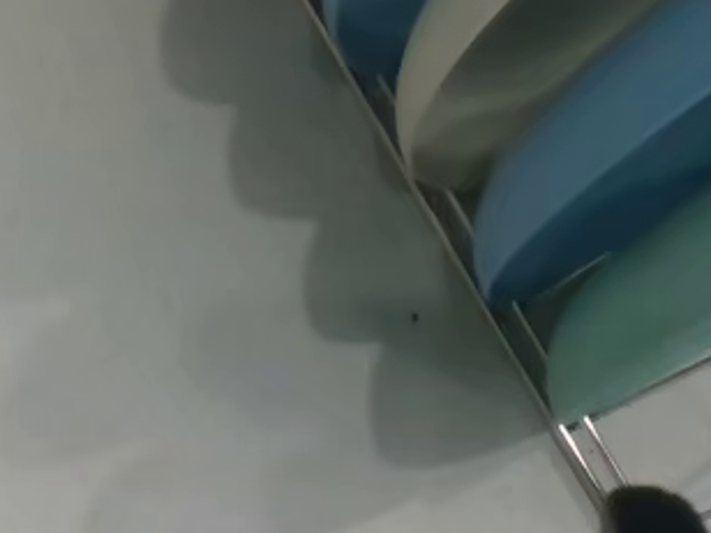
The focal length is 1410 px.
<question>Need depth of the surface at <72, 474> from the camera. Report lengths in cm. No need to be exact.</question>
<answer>about 31 cm</answer>
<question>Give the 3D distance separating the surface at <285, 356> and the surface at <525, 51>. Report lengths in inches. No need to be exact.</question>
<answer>about 4 in</answer>
